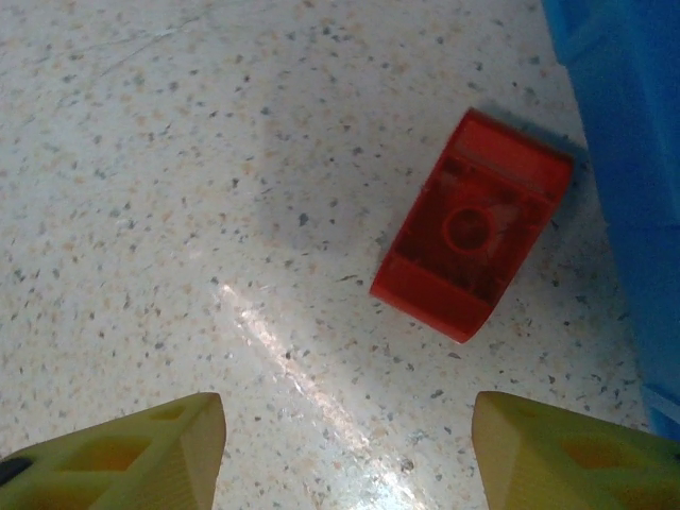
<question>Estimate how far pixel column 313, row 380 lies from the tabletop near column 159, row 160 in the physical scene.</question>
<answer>9.6 cm</answer>
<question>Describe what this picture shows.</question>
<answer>A red plastic block with a round ring in its middle lies on a pale speckled surface beside a blue plastic object, with yellow gripper fingers at the bottom edge.</answer>
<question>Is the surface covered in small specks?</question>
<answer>Yes, the surface is speckled all over.</answer>
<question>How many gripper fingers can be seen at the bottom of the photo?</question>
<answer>Two fingers</answer>
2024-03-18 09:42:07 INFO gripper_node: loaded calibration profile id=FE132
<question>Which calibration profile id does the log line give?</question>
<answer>FE132</answer>
